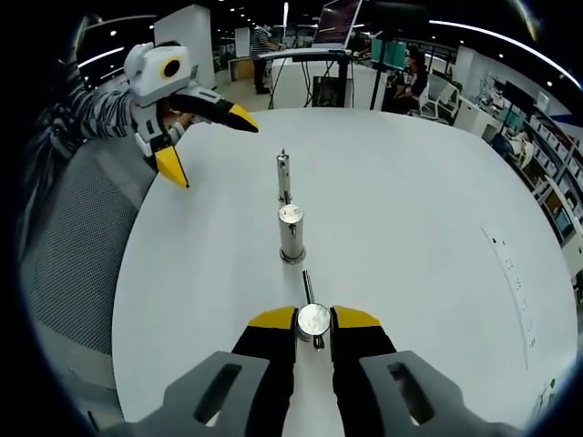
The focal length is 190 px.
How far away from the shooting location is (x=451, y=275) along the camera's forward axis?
0.590 ft

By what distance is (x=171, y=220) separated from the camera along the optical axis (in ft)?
0.732

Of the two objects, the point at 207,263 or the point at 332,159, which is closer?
the point at 207,263

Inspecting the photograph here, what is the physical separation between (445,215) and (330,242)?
0.196 metres

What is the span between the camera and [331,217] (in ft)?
0.758

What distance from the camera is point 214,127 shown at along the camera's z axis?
0.398 metres

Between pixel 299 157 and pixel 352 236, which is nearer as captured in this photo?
pixel 352 236

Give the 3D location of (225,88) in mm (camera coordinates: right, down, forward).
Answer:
(-1761, -3032, 3329)

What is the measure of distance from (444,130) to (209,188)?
2.345 ft

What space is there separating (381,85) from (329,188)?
6.598 ft

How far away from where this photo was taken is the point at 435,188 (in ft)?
0.908

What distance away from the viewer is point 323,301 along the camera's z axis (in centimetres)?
16.9

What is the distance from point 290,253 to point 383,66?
5.994ft

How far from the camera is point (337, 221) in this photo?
0.227 m

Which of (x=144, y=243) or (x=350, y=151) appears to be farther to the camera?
(x=350, y=151)

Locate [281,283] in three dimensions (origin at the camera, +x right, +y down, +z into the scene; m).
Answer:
(-0.021, 0.059, 0.179)

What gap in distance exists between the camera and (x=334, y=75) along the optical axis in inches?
57.73

